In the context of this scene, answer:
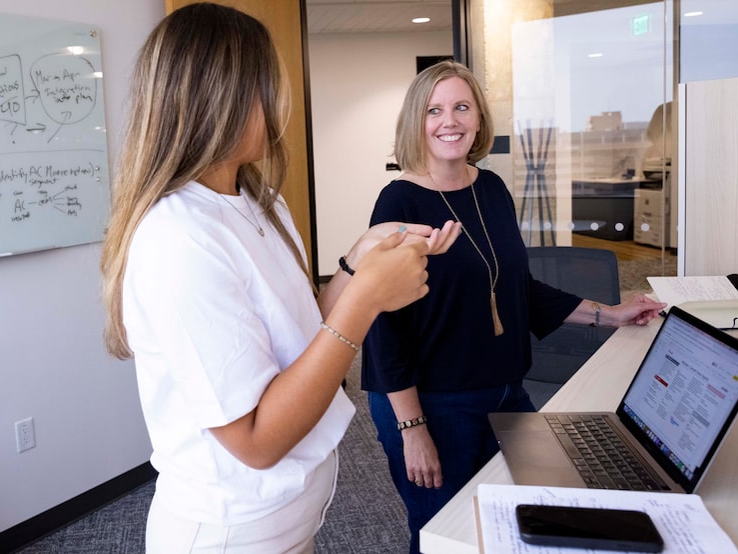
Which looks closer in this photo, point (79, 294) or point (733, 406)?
point (733, 406)

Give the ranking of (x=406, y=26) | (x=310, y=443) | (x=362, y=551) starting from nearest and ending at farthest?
(x=310, y=443)
(x=362, y=551)
(x=406, y=26)

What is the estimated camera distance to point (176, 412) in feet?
3.25

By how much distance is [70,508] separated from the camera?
2.91 metres

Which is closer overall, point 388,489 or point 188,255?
point 188,255

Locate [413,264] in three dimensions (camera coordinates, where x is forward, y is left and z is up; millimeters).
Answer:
(1027, -62, 17)

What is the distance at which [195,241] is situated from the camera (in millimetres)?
917

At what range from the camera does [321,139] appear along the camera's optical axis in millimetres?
7315

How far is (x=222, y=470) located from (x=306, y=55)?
3.67m

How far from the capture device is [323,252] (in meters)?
7.49

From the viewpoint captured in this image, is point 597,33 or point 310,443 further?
point 597,33

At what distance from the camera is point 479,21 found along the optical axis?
13.5 feet

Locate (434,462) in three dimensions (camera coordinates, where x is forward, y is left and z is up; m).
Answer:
(1.60, -0.14, -0.40)

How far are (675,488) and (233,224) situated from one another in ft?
2.35

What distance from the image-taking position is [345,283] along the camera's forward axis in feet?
4.28

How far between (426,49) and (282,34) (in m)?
3.65

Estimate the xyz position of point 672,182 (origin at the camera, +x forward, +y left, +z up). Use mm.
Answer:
(3793, -1546, 481)

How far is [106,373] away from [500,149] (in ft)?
7.98

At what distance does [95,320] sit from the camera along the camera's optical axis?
2978 millimetres

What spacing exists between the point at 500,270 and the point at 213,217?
857 millimetres

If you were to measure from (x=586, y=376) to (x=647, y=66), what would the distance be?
8.68ft

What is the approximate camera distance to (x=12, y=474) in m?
2.71

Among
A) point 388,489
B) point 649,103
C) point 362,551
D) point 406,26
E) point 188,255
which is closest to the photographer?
point 188,255
